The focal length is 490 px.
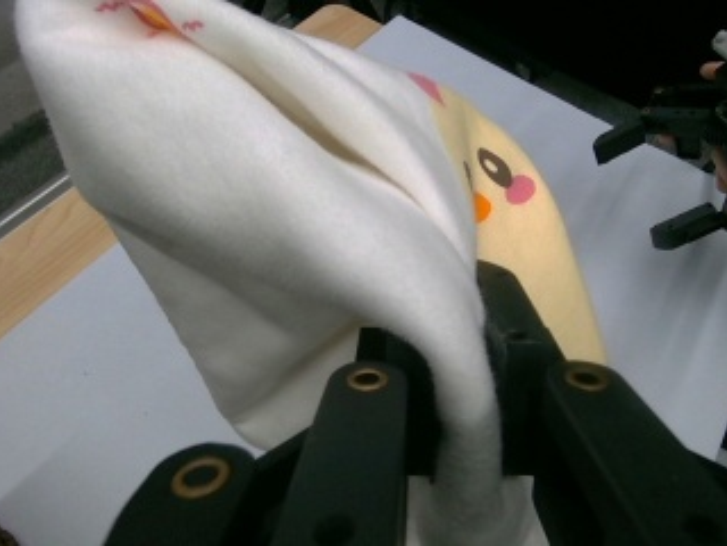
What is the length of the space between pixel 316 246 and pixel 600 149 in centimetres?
37.4

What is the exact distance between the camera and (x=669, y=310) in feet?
1.372

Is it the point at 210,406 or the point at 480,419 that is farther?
the point at 210,406

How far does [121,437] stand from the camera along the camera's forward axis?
14.24 inches

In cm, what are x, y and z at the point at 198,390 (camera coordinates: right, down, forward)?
(-12.3, 8.8, 37.9)

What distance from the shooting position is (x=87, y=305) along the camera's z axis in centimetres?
40.9

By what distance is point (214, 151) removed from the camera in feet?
0.241

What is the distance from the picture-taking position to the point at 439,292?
0.078 metres

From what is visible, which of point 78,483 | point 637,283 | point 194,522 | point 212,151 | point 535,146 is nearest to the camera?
point 194,522

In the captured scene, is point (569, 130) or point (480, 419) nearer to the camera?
point (480, 419)

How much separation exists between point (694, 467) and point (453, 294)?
0.039 metres

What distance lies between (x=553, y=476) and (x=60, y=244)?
488 millimetres

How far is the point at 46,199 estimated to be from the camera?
0.542 m

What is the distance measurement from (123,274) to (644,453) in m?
0.435

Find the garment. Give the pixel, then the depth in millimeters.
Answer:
(291, 205), 74 millimeters

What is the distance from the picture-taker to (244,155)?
7.3cm

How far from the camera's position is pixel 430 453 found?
0.272ft

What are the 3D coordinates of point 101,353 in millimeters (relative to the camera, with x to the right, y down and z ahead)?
(-200, 62, 391)
